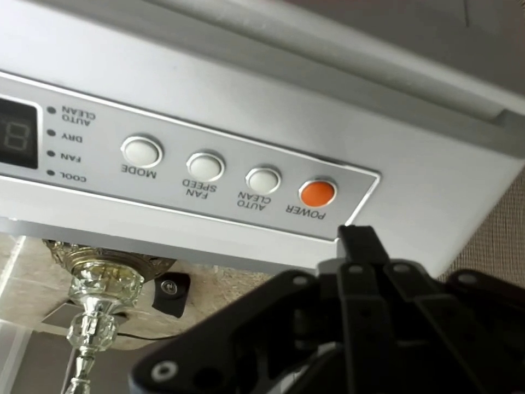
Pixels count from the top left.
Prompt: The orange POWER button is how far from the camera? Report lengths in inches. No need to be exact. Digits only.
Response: 7

